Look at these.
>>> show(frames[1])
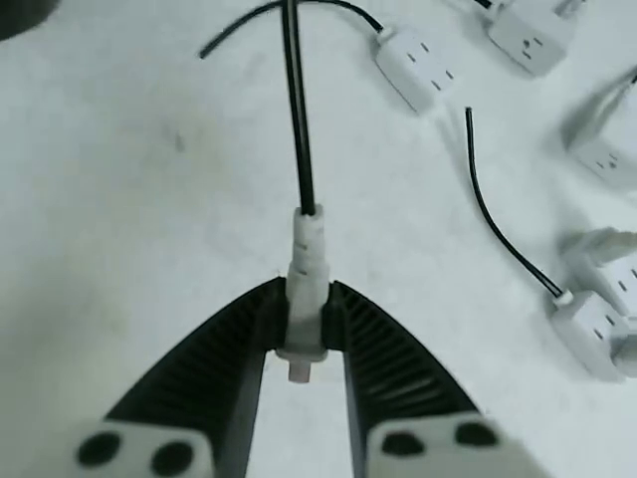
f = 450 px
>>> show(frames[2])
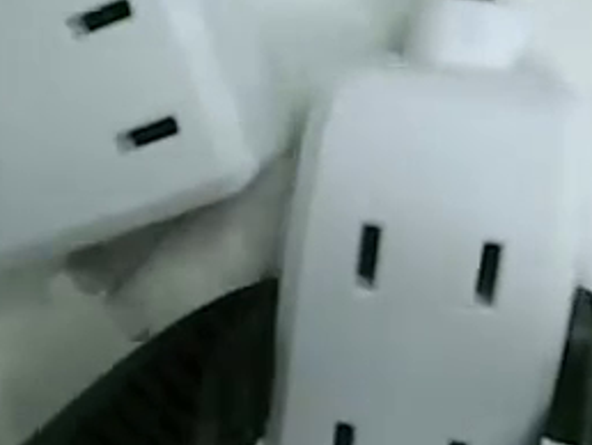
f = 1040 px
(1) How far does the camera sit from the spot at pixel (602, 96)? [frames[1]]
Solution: About 31.4 cm
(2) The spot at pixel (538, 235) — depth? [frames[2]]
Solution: About 10.9 cm
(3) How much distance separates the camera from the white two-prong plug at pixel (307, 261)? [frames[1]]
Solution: About 12.3 cm
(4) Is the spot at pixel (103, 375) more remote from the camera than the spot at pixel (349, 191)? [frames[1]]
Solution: No
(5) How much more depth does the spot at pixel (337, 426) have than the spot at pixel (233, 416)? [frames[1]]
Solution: About 15.8 cm
